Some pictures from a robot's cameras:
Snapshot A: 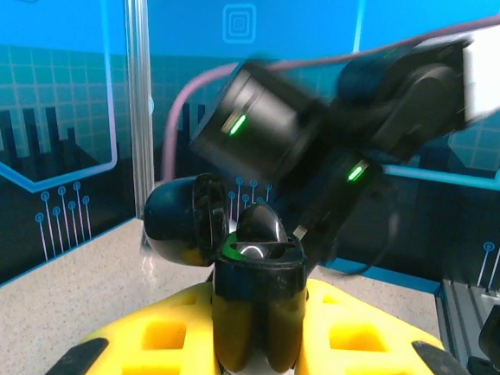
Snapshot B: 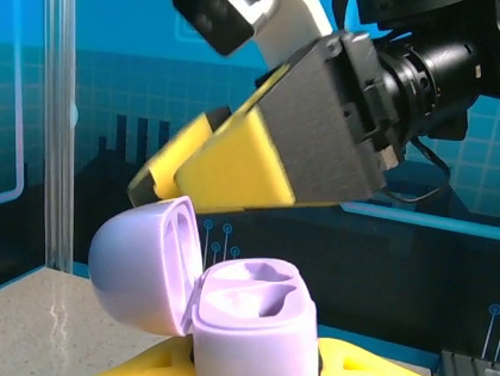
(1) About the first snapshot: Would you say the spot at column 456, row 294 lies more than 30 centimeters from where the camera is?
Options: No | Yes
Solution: Yes
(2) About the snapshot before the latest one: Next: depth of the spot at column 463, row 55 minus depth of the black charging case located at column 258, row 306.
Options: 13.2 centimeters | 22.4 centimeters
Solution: 13.2 centimeters
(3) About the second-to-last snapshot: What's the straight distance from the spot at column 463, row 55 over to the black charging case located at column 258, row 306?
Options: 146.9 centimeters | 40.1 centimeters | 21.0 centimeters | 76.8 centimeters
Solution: 21.0 centimeters
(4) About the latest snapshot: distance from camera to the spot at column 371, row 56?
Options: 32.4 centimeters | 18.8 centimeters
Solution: 18.8 centimeters
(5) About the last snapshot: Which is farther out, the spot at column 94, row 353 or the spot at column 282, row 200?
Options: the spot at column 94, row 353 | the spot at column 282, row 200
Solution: the spot at column 94, row 353
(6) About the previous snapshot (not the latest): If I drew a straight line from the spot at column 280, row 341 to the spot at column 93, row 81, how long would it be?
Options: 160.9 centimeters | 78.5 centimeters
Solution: 78.5 centimeters
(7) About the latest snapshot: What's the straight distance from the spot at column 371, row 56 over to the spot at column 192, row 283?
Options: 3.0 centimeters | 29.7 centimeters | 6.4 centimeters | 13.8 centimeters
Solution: 13.8 centimeters
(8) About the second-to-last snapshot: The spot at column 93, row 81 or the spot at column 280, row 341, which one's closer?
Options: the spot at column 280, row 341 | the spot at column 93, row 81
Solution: the spot at column 280, row 341
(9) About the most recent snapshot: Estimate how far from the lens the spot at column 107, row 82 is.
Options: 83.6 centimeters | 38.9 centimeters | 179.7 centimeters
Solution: 83.6 centimeters
